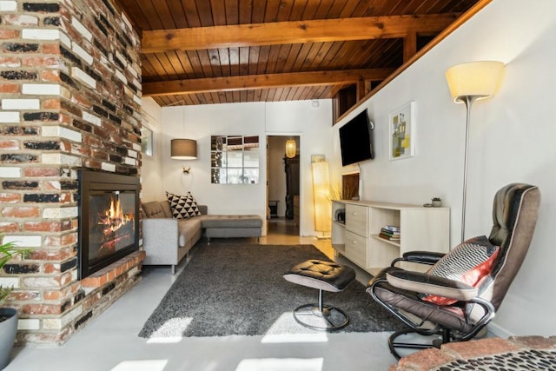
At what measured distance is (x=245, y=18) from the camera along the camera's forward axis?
2973 millimetres

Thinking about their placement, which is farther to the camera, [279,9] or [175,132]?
[175,132]

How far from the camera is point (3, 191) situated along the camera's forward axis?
69.2 inches

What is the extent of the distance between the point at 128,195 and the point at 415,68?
3.15 meters

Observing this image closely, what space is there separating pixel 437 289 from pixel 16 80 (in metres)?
2.75

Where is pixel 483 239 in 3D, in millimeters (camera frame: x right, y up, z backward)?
(1161, -304, -1565)

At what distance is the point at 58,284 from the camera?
5.74 feet

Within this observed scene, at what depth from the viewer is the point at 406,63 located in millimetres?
2934

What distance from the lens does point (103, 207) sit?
2285 mm

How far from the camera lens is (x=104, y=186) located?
7.31ft

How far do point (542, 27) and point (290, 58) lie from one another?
9.66ft

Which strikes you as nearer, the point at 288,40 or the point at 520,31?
the point at 520,31

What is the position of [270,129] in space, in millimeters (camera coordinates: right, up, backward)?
(-157, 1197, -5875)

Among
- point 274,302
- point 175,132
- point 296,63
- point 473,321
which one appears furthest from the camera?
point 175,132

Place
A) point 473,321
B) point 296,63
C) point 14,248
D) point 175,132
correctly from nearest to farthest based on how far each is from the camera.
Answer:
point 473,321
point 14,248
point 296,63
point 175,132

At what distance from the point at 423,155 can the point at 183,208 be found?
4.08 metres

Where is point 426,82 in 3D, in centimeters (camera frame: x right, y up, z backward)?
(141, 97, -263)

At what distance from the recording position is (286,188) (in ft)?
31.4

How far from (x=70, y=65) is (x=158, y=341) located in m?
1.94

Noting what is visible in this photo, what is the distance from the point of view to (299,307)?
2.29m

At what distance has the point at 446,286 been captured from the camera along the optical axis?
133cm

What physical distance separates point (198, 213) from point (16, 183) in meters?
3.74

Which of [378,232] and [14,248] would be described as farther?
[378,232]
